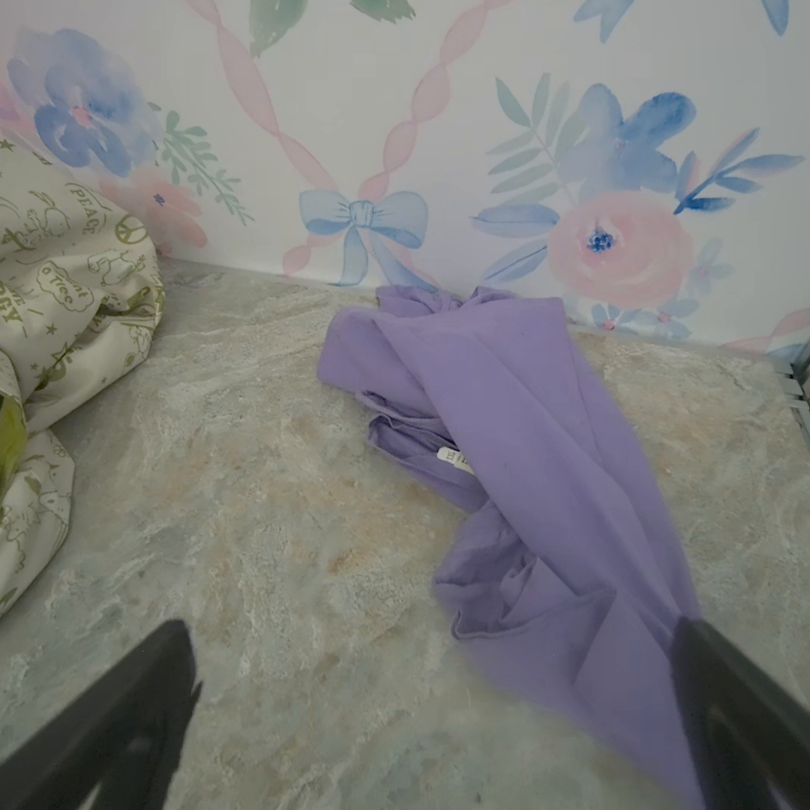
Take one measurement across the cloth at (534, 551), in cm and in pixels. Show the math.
True size: about 18.5 cm
Edges: (439, 601), (658, 487)
Size in the image = sqrt((658 - 439)^2 + (601 - 487)^2) = 247 px
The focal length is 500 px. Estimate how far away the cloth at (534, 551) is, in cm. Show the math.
Distance = focal length * true size / size in the image = 500 * 18.5 / 247 = 37.4 cm
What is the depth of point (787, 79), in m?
0.402
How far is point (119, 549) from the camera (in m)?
0.357
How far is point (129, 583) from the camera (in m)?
0.342
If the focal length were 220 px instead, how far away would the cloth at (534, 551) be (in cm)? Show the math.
Distance = focal length * true size / size in the image = 220 * 18.5 / 247 = 16.5 cm
